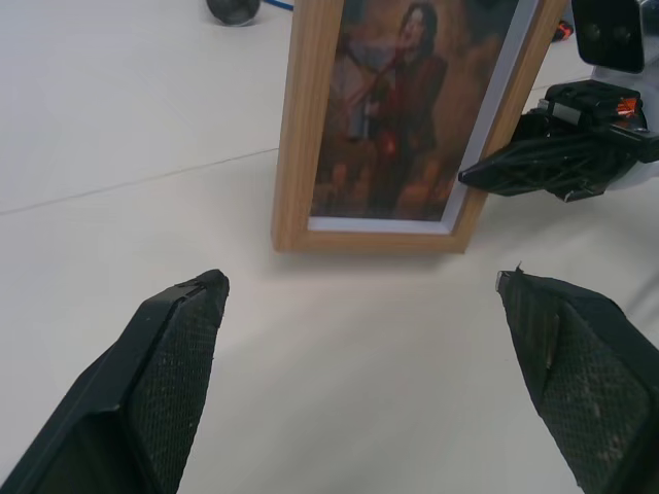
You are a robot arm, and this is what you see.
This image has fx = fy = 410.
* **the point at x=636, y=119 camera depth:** 21.6 centimetres.
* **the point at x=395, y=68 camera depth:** 18.6 centimetres.
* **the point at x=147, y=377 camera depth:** 6.2 centimetres.
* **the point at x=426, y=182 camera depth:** 22.9 centimetres.
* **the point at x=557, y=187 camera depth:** 22.3 centimetres.
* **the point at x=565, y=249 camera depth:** 30.5 centimetres.
